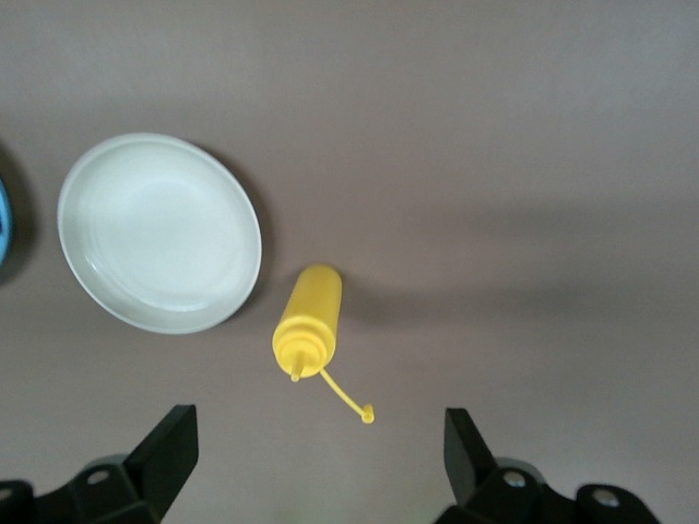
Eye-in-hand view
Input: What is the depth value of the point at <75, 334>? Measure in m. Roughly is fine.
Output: 0.47 metres, roughly.
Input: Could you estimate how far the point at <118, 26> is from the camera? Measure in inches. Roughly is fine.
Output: Its depth is about 15 inches.
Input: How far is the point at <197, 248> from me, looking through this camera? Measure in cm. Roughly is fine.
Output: The depth is 43 centimetres.
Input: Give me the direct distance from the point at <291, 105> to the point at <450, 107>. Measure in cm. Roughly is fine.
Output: It's about 15 centimetres.
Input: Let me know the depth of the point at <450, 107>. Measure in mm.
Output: It's roughly 388 millimetres from the lens.
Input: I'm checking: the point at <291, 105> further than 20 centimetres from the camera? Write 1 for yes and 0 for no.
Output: 1
